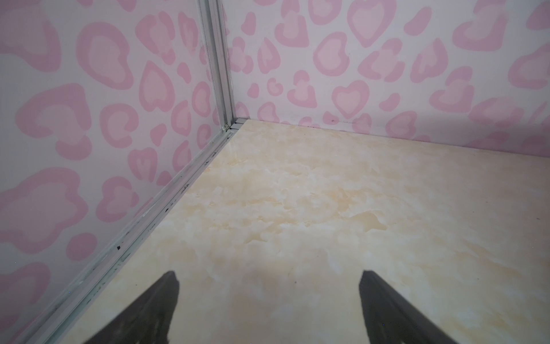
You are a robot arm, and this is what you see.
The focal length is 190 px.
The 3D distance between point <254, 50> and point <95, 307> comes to 45.8 centimetres.
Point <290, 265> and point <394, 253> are 11.8 centimetres apart.
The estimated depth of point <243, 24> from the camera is 39.7 centimetres.
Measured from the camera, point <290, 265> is 21.1 centimetres away.
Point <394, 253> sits 21.6 centimetres from the camera.
